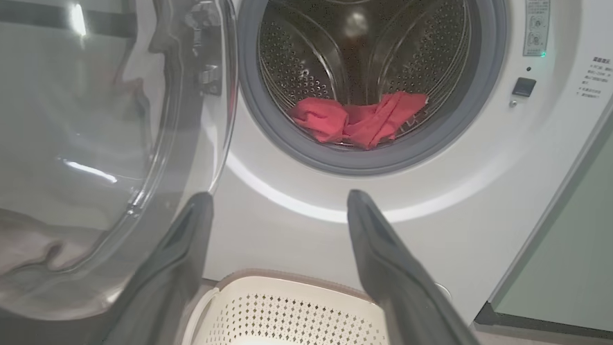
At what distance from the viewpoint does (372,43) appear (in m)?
0.519

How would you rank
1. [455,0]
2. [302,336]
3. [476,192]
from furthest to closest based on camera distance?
[302,336] > [476,192] > [455,0]

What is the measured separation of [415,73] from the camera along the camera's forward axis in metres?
0.527

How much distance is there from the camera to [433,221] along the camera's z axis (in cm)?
55.2

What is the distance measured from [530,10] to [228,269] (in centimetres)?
62.5

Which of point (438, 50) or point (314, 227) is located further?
point (314, 227)

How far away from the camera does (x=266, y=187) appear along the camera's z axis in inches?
22.57

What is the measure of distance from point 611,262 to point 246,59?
679mm

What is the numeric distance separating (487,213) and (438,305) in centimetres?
53.2

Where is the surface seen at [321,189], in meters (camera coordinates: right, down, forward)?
(0.024, 0.028, 0.571)

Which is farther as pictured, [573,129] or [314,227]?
[314,227]

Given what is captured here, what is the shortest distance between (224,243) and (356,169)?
28.7 cm

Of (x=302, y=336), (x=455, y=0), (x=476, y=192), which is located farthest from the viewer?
(x=302, y=336)

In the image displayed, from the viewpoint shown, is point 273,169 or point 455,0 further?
point 273,169

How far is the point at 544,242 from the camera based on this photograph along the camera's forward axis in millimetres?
565

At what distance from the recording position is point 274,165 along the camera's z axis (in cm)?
55.9

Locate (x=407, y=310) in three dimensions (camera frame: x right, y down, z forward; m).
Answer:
(0.020, 0.027, 0.067)

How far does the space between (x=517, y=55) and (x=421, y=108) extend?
145mm

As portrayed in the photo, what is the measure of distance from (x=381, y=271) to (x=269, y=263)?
59.4 centimetres

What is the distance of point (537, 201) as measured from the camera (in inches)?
20.26

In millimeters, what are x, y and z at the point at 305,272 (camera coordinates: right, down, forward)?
(-3, 191, 645)

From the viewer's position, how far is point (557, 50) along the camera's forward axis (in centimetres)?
42.8

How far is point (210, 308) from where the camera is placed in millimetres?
505
